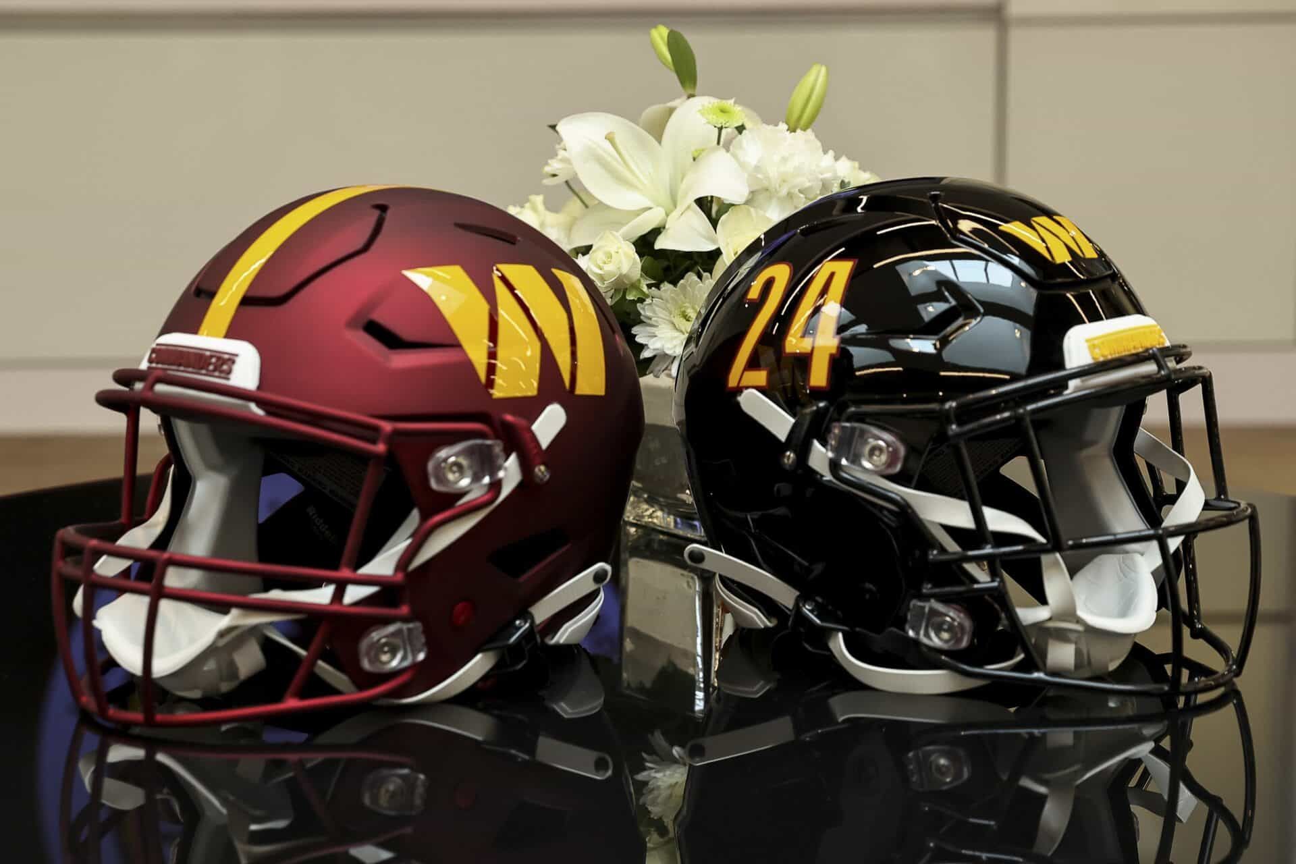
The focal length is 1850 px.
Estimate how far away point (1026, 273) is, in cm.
93.0
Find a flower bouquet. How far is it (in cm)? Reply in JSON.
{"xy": [680, 194], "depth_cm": 113.7}
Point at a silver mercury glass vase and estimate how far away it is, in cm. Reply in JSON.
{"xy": [665, 573], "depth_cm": 110.8}
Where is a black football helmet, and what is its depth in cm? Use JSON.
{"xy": [950, 447], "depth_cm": 92.6}
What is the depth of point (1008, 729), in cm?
87.5
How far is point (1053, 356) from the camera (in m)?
0.909
